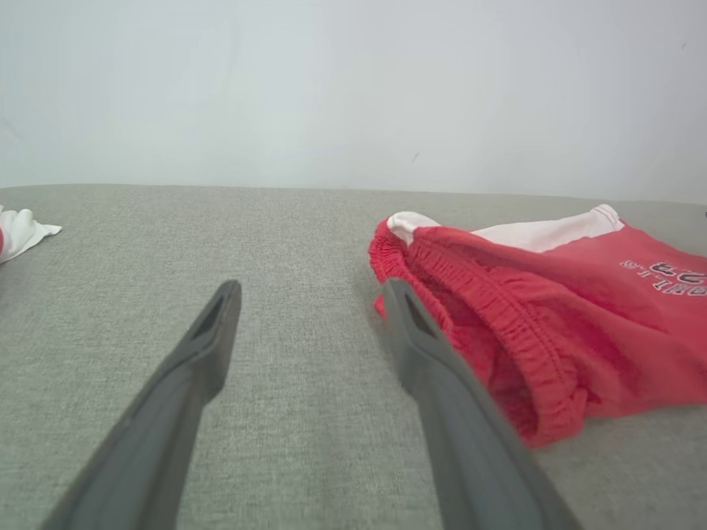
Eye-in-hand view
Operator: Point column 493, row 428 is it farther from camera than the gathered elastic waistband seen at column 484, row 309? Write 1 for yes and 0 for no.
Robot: 0
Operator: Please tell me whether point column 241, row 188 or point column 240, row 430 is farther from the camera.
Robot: point column 241, row 188
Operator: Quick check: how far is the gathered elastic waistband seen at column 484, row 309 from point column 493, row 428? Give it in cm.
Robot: around 12.2cm
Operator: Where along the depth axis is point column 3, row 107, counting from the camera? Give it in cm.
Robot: around 43.4cm
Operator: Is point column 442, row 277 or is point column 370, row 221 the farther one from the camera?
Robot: point column 370, row 221
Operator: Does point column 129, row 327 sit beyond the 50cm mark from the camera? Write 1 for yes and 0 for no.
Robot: 0
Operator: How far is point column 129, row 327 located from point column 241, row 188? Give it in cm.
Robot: around 22.1cm
